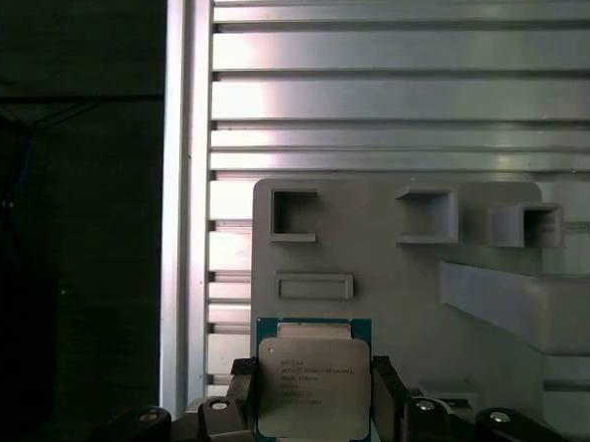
depth of the cpu located at column 313, row 375
[A] 5.5 centimetres [B] 9.1 centimetres [C] 24.9 centimetres [D] 15.0 centimetres
D

How far is the cpu located at column 313, row 375 away from the surface at column 121, row 384?
[A] 118.4 centimetres [B] 423.7 centimetres [C] 224.0 centimetres [D] 62.6 centimetres
A

So how far is the grey block located at column 401, row 276 from the surface at column 550, row 241?
[A] 10.1 centimetres [B] 5.2 centimetres
A

